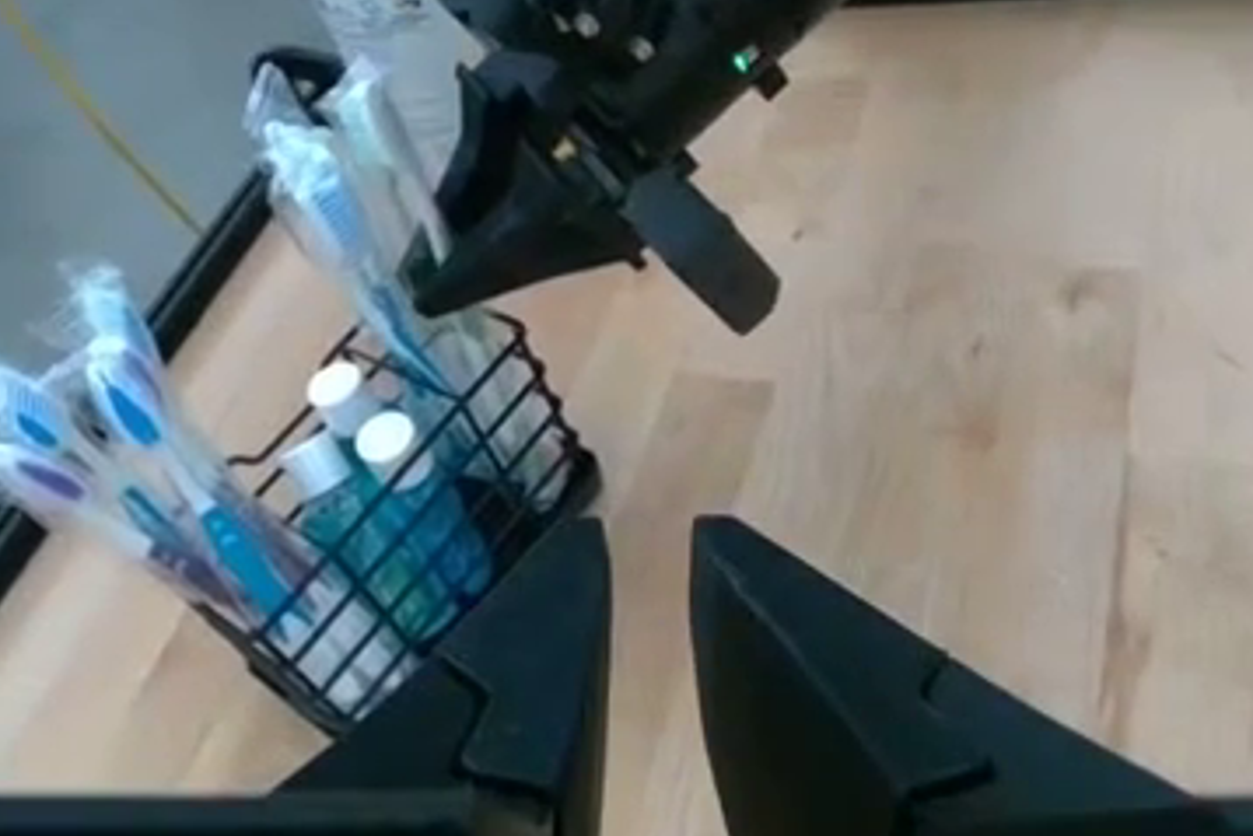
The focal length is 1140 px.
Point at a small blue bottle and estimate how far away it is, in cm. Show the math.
Pixel: (421, 519)
Endpoints: (380, 536), (453, 489)
Size in the image = √((453 - 380)² + (536 - 489)²) = 87 px
True size ≈ 3.2 cm
Distance from the camera = focal length · true size / size in the image = 1140 · 3.2 / 87 = 41.9 cm
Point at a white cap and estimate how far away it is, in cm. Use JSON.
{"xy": [390, 435], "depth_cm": 40.7}
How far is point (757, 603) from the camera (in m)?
0.08
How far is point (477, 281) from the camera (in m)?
0.39
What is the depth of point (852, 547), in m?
0.43
